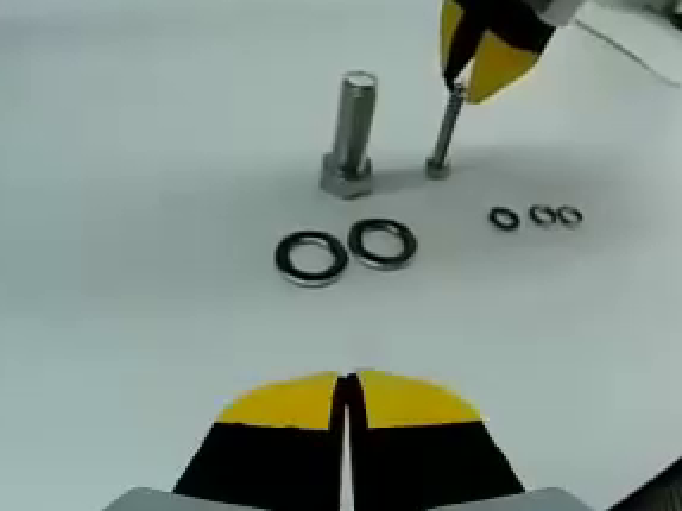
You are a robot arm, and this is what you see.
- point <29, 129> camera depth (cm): 28.9
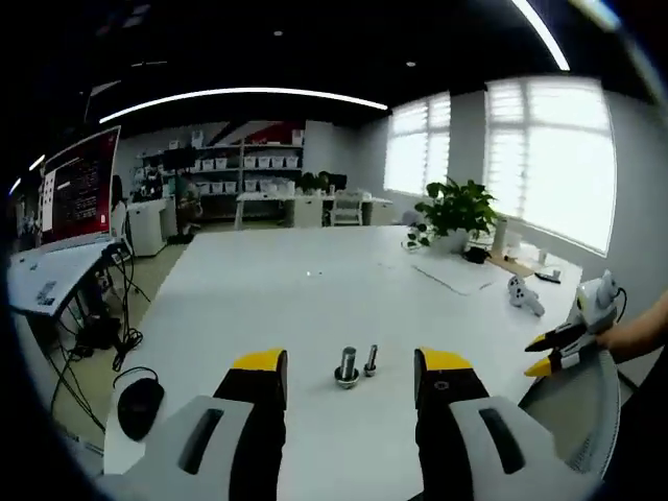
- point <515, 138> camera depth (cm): 169.9
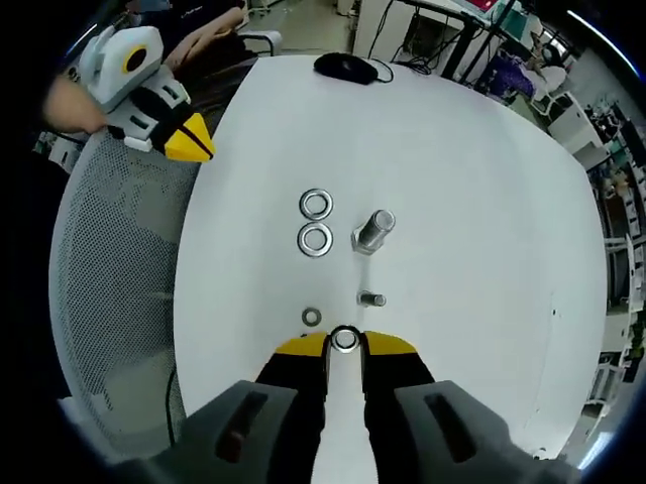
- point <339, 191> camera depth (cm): 23.6
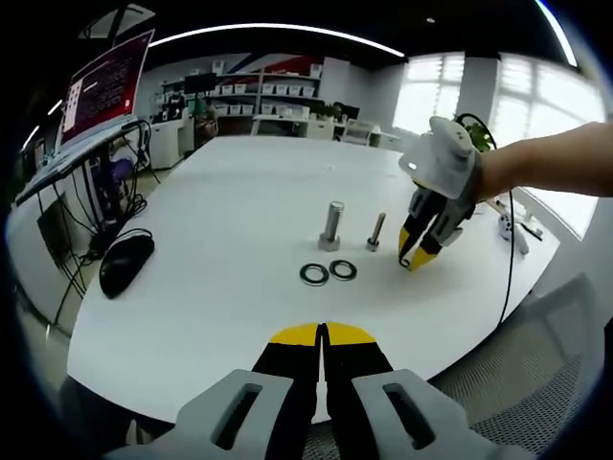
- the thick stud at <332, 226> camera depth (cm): 27.1
